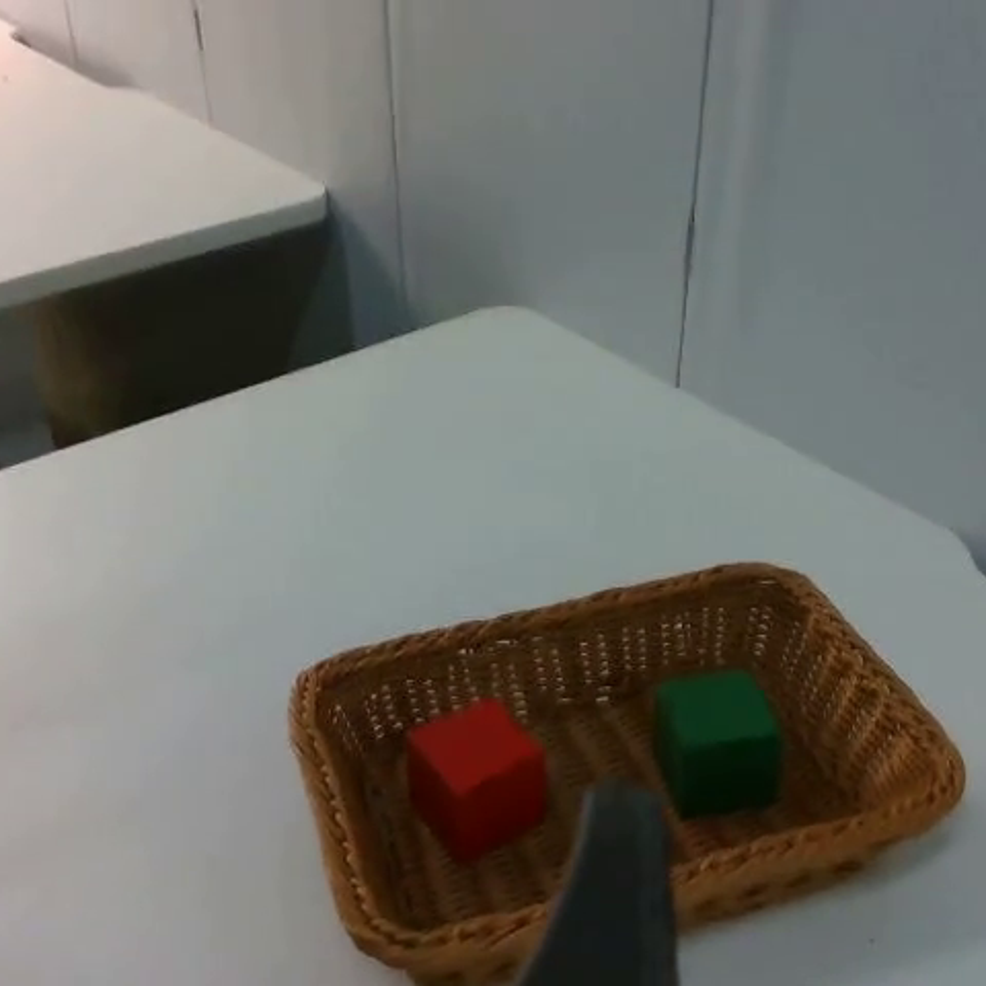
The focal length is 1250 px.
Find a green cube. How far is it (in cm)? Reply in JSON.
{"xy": [713, 719], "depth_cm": 61.1}
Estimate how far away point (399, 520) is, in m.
0.85
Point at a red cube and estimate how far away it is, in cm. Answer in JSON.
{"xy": [477, 771], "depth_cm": 58.5}
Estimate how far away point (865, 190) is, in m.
0.81
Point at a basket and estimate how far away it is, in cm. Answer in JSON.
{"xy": [874, 769], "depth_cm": 62.6}
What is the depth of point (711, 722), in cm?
61.0
